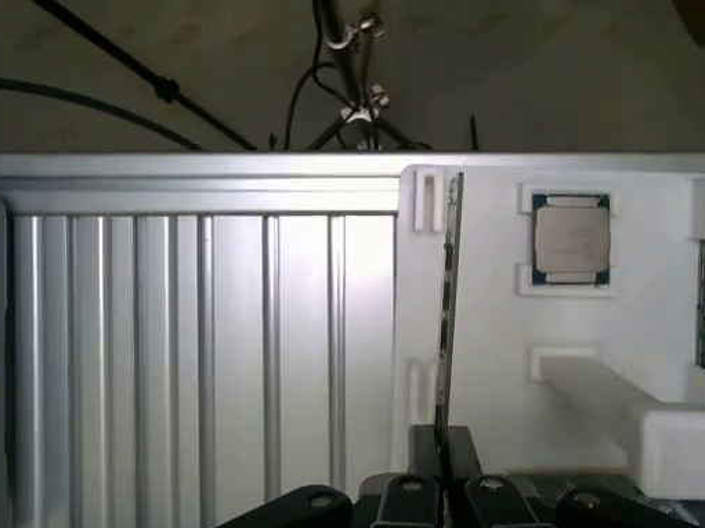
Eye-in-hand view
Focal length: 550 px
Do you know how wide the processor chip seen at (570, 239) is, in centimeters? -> about 4.4 cm
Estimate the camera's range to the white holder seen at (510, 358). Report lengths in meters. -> about 0.317 m
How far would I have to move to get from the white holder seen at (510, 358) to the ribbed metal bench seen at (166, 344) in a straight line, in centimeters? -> about 20.4 cm
